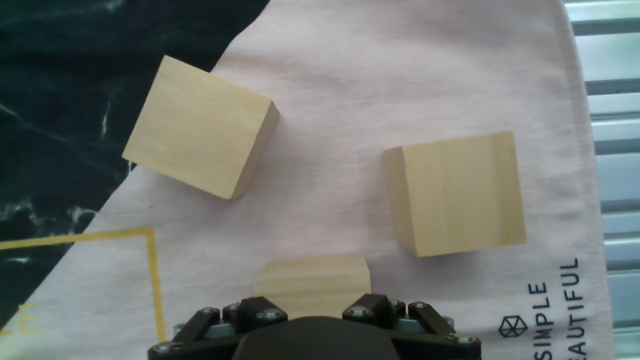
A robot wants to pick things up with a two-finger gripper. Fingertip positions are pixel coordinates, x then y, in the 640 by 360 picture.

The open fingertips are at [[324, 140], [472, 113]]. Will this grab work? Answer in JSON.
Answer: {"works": false, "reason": "slips"}

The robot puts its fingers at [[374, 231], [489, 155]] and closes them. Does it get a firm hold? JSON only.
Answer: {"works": false, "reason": "finger_hits_object"}

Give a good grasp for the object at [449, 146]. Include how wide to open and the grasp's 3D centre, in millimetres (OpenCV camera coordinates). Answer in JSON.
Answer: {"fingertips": [[404, 129], [491, 253]], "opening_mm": 90, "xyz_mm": [75, 9, 269]}

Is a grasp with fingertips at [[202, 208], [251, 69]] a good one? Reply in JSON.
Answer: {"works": true}

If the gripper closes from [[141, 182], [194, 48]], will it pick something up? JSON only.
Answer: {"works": true}

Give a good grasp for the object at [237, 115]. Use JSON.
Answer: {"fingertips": [[151, 182], [281, 100]]}

